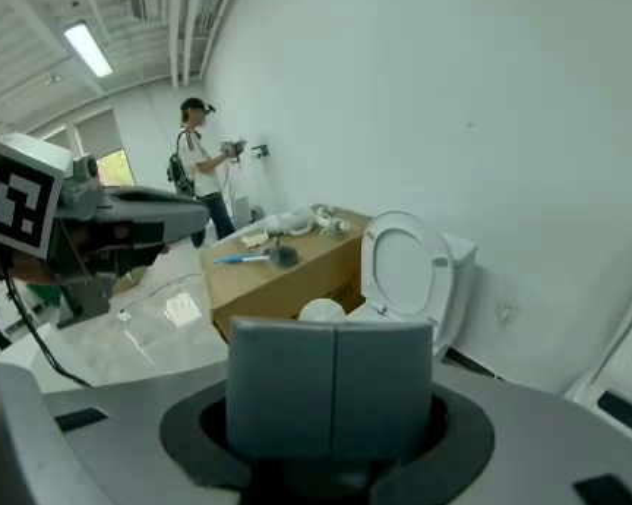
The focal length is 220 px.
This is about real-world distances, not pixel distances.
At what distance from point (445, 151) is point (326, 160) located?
73.2 cm

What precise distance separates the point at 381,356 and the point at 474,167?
0.77m

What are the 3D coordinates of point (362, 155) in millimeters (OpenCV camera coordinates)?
(218, -465, 990)

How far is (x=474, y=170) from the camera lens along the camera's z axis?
580 mm

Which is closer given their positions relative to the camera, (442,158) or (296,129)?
(442,158)

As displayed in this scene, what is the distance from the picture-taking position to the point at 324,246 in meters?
0.95

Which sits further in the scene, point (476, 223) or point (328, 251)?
point (328, 251)

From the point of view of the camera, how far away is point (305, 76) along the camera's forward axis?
3.526 ft

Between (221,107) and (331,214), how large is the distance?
2673 millimetres

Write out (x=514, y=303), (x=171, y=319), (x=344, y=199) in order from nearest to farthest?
(x=514, y=303) < (x=344, y=199) < (x=171, y=319)

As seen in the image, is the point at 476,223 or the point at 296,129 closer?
the point at 476,223

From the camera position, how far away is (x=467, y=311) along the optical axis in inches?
31.45

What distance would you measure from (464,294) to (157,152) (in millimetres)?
4842

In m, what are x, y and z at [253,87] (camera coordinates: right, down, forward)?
(-0.568, -1.453, 1.644)

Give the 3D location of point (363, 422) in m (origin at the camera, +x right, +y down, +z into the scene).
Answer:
(0.015, 0.056, 0.061)

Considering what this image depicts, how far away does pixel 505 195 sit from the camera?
0.53m

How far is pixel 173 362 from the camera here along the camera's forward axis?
4.405 feet

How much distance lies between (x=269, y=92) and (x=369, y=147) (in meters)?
1.10

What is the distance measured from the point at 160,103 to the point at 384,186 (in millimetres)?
4533

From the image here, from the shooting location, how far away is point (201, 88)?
131.71 inches

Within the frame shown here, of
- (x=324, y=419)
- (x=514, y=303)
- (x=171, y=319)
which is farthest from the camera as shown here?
(x=171, y=319)

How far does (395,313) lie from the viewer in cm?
80.2

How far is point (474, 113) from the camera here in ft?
1.64
